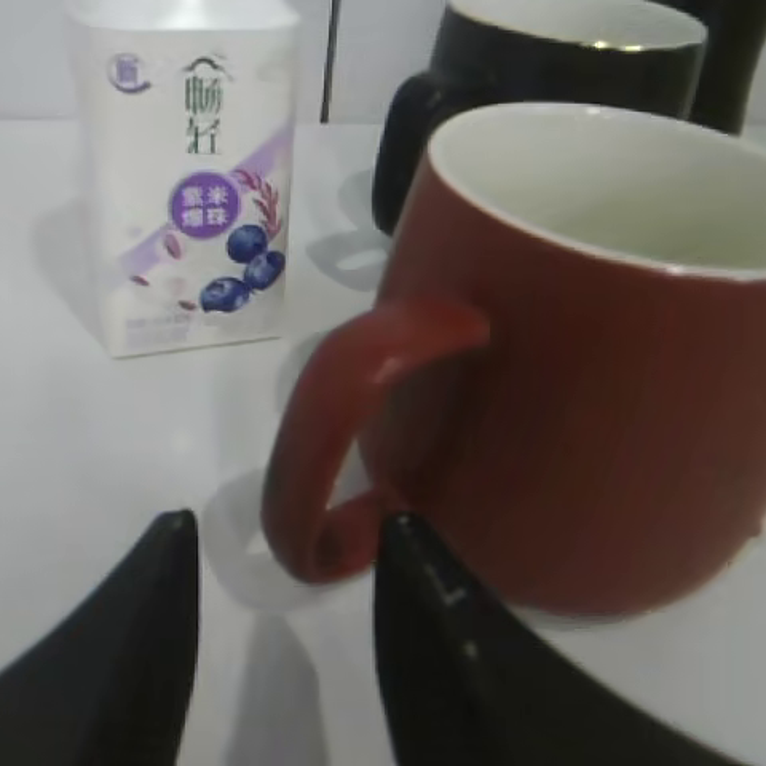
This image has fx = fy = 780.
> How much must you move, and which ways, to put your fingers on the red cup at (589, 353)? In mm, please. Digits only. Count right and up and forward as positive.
[+48, +31, +19]
